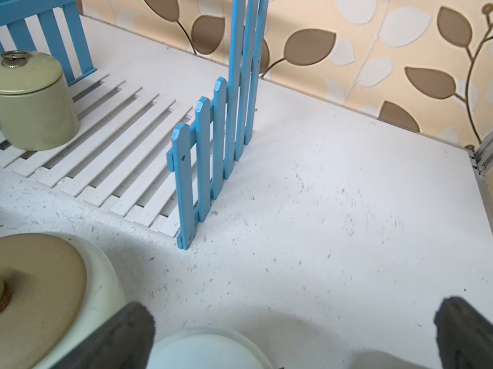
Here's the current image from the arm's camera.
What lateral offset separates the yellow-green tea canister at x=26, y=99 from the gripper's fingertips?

11.6 inches to the left

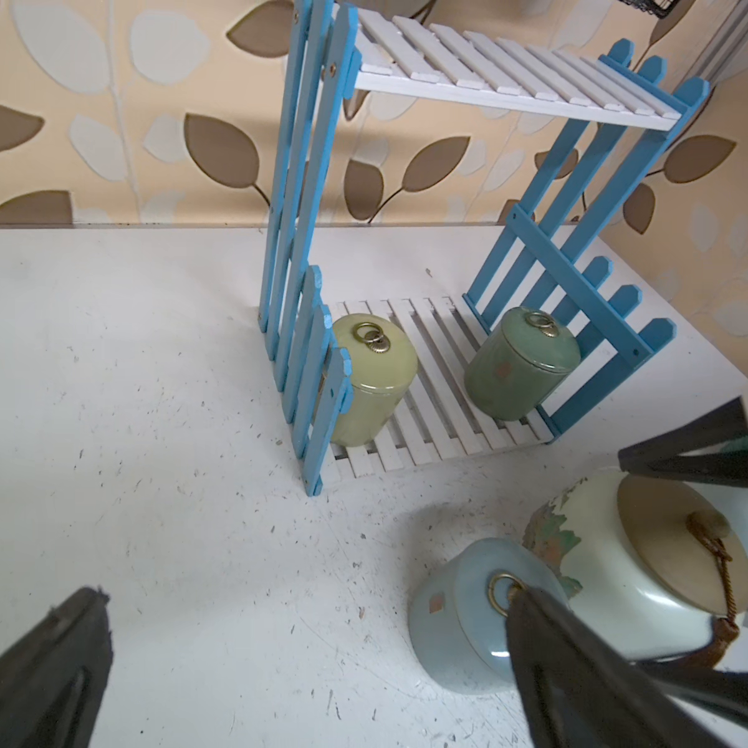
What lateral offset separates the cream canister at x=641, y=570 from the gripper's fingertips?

8.9 inches to the right

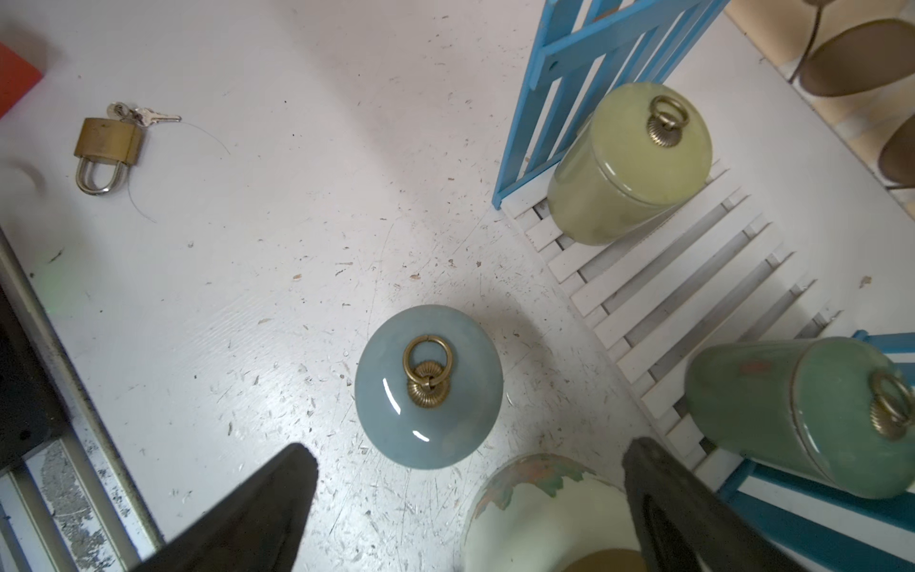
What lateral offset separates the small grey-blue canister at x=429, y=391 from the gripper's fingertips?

0.7 inches to the left

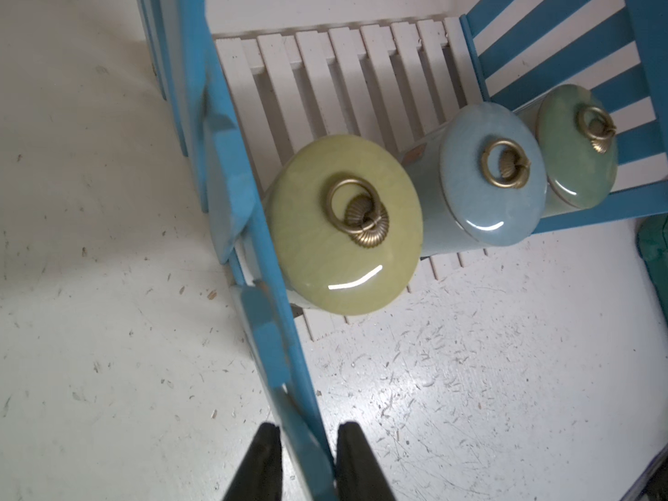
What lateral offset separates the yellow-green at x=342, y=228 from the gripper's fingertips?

0.5 inches to the right

